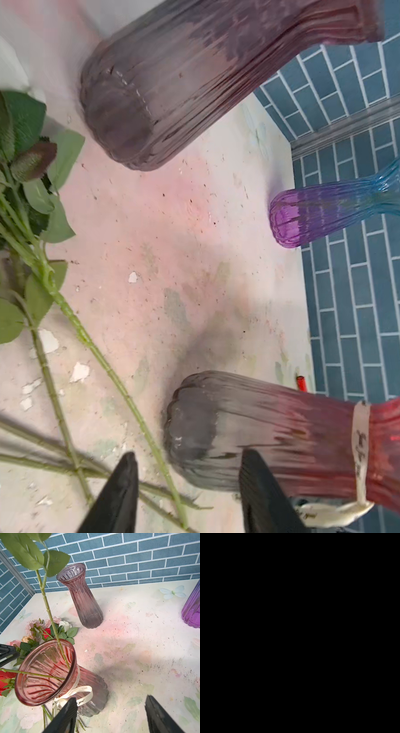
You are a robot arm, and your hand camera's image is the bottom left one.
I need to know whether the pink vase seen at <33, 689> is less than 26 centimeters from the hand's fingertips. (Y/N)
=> Y.
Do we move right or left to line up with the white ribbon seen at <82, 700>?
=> Left.
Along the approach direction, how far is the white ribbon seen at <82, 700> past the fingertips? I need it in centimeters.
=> 5.3 centimeters.
